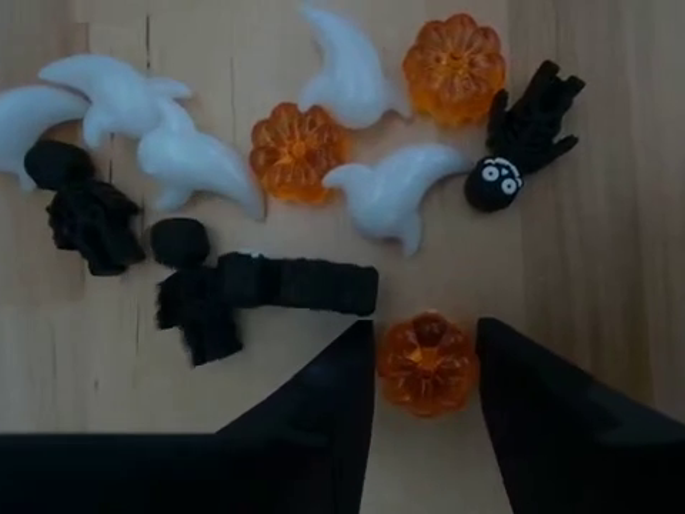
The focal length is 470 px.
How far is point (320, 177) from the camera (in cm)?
10.4
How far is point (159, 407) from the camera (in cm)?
11.3
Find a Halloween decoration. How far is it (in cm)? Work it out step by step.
Location: (525, 149)
Edge pixels: (465, 183), (579, 80)
Apparent size = sqrt((579 - 465)^2 + (183 - 80)^2) = 154 px
True size ≈ 3.3 cm
Distance = focal length * true size / apparent size = 470 * 3.3 / 154 = 10.1 cm
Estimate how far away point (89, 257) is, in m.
0.109
